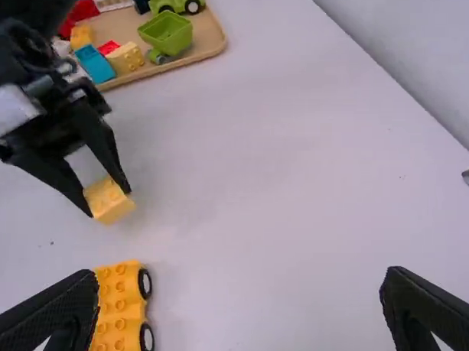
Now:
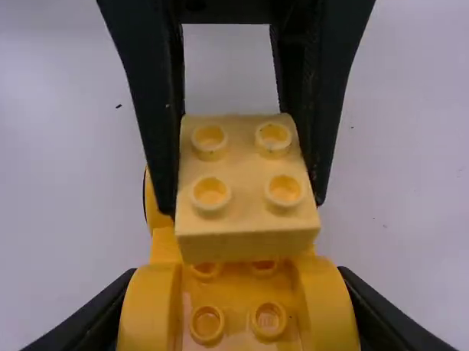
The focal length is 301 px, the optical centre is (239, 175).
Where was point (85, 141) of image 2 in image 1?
[41, 269]
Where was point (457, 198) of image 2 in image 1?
[209, 247]
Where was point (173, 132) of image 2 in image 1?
moved
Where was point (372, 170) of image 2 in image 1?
[173, 243]
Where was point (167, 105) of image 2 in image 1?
moved
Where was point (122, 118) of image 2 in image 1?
[55, 249]
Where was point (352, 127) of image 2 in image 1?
[167, 218]
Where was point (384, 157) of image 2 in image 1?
[180, 232]
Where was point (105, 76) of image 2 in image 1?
[40, 223]
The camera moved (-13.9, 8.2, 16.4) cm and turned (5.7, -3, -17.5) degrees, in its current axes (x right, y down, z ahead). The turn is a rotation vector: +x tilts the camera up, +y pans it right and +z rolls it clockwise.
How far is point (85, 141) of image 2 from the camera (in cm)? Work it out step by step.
In image 1: (41, 269)
Lens distortion: small
Without the rotation = (41, 269) rotated by (-5.7, 3, 17.5) degrees = (35, 237)
Shift in y = 237 − 141 = 96 px
Pixels from centre = 237 − 175 = 62 px
Depth = (focal length × move down − pixels from centre × move ahead) / shift = (301 × 8.2 − 62 × 16.4) / 96 = (2468.2 − 1016.8) / 96 = 1451.4 / 96 = 15.1 cm
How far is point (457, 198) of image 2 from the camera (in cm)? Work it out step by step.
In image 1: (209, 247)
Lens distortion: small
Without the rotation = (209, 247) rotated by (-5.7, 3, 17.5) degrees = (199, 268)
Shift in x = 199 − 457 = -258 px
Pixels from centre = 199 − 239 = -40 px
Depth = (focal length × move right − pixels from centre × move ahead) / shift = (301 × (-13.9) − (-40) × 16.4) / (-258) = (-4183.9 − (-656)) / (-258) = -3527.9 / (-258) = 13.7 cm
